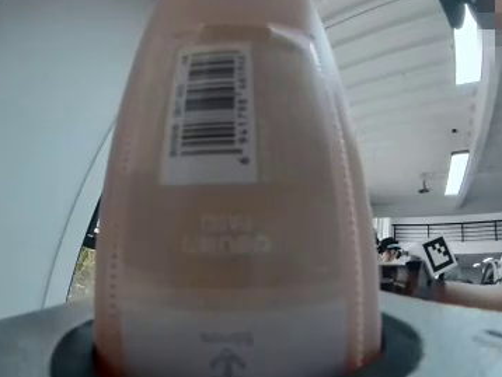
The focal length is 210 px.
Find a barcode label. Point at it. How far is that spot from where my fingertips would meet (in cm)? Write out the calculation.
Where the fingertips would meet: at (257, 279), depth ≈ 11.0 cm
Barcode label: at (209, 143), depth ≈ 7.9 cm
Ahead = object depth - fingertip depth = 7.9 - 11.0 = -3.1 cm
Right of the fingertips ≈ -2.0 cm
Down from the fingertips ≈ -6.8 cm
Distance = √(ahead² + right² + down²) = √((-3.1)² + (-2.0)² + (-6.8)²) = 7.7 cm
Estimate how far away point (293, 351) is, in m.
0.061
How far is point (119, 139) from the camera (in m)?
0.080
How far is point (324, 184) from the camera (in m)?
0.077
